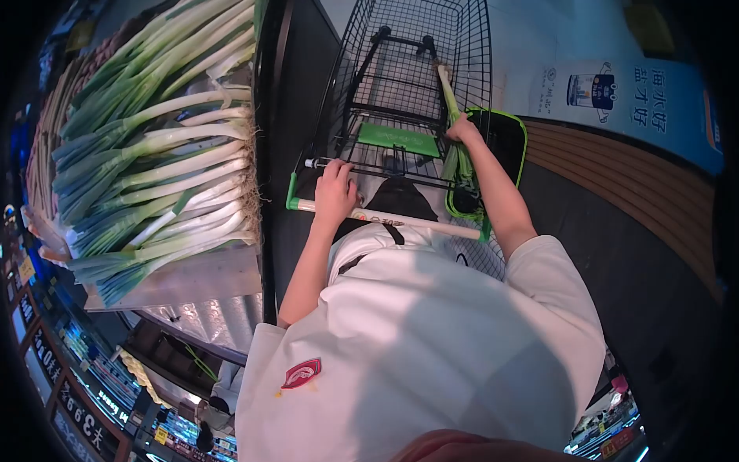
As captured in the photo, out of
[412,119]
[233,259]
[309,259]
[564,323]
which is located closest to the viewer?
[564,323]

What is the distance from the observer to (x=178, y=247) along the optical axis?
48.0 centimetres

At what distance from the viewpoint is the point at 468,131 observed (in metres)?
0.50

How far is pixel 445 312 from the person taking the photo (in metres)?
0.26

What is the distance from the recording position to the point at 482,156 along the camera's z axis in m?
0.46

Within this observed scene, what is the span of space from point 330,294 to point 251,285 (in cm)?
44.6

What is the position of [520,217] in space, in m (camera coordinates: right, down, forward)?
(0.293, -0.024, 0.401)

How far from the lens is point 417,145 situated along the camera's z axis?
734mm

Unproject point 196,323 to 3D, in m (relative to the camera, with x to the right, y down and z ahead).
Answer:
(-0.651, 0.354, 0.686)

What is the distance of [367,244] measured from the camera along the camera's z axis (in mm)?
491

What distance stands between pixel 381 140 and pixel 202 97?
1.746 ft

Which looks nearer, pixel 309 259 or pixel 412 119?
pixel 309 259

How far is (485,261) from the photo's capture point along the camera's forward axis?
1073mm

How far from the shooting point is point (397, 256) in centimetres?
40.0

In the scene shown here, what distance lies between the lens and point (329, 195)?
51.5 centimetres

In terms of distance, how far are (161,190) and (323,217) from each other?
0.41m

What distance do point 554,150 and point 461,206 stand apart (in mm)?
574

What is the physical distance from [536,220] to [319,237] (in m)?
0.90

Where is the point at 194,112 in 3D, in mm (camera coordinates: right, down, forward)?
(-421, -285, 413)

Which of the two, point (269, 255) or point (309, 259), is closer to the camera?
point (309, 259)

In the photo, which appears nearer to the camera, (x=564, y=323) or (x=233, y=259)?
(x=564, y=323)

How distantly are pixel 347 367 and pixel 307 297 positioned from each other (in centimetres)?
23.7

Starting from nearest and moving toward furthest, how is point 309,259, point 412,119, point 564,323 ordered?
point 564,323 → point 309,259 → point 412,119
